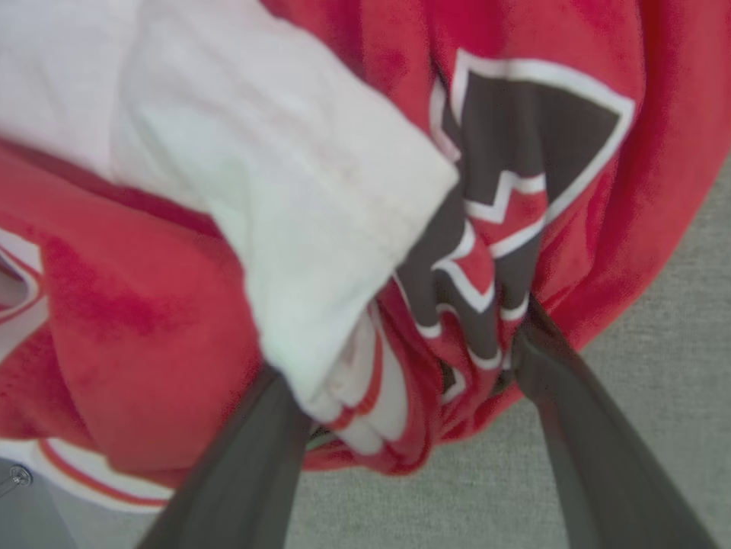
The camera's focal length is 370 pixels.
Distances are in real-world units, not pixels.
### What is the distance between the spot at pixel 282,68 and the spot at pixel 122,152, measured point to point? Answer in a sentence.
In the real scene, the spot at pixel 282,68 and the spot at pixel 122,152 are separated by 4.0 centimeters, point to point.

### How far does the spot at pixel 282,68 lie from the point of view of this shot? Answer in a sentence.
From the viewpoint of this photo, the spot at pixel 282,68 is 7.0 centimeters away.

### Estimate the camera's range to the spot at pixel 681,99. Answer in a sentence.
From where the picture was taken, the spot at pixel 681,99 is about 6.5 centimeters away.

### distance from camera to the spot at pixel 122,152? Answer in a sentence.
Measured from the camera, the spot at pixel 122,152 is 8.3 centimeters away.

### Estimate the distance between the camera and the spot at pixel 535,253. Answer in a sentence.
The z-distance from the camera to the spot at pixel 535,253 is 7.3 centimeters.

